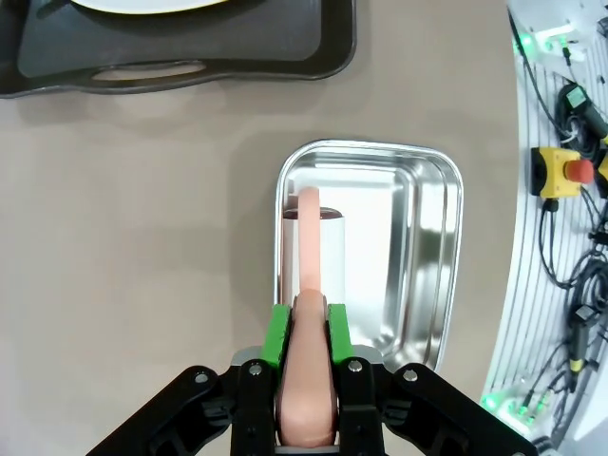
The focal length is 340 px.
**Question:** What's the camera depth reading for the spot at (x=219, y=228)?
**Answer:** It's about 24.5 centimetres away.

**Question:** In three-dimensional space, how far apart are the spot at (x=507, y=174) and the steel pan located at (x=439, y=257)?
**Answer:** I get 13.1 centimetres.

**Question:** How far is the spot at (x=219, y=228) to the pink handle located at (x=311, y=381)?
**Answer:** Estimated: 16.5 centimetres.

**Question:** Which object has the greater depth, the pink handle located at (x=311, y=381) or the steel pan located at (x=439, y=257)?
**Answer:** The steel pan is further.

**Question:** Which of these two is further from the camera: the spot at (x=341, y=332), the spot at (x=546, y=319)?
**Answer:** I'd go with the spot at (x=546, y=319).

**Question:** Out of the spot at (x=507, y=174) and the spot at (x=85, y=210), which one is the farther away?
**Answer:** The spot at (x=507, y=174), it's more distant.

